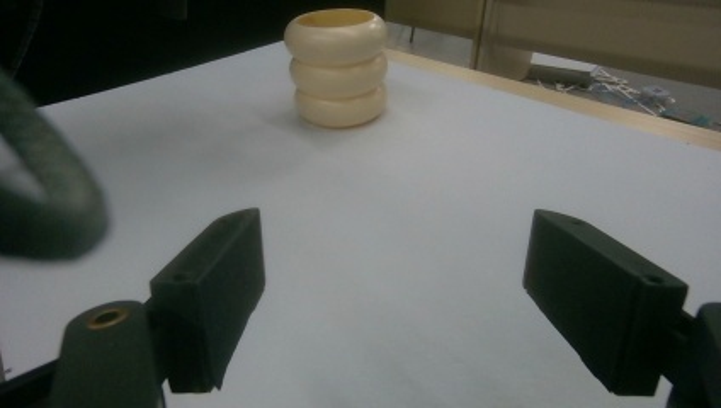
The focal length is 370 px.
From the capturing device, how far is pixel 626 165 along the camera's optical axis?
32.1cm

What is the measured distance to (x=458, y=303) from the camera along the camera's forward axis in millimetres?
219

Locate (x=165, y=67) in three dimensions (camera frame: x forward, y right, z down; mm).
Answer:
(663, -351, -247)

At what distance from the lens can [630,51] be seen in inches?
53.87

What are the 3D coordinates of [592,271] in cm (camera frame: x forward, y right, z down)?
(7.9, 5.0, 1.5)

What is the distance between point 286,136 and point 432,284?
23.0 cm

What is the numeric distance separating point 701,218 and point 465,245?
0.578ft

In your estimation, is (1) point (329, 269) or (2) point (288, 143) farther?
(2) point (288, 143)

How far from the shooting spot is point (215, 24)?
72.6 cm

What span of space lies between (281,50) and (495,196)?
469 millimetres

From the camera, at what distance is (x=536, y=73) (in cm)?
212.8

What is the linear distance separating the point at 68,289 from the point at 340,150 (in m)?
0.236

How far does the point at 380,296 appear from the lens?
0.225 metres

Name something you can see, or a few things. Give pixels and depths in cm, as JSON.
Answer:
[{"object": "bench", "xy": [383, 221], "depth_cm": 27.8}, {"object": "cup", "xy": [339, 68], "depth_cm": 35.2}]

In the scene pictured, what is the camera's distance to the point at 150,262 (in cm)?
25.4

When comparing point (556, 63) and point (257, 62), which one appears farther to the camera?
point (556, 63)

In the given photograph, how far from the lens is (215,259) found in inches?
2.84

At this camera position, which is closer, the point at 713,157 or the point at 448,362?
the point at 448,362
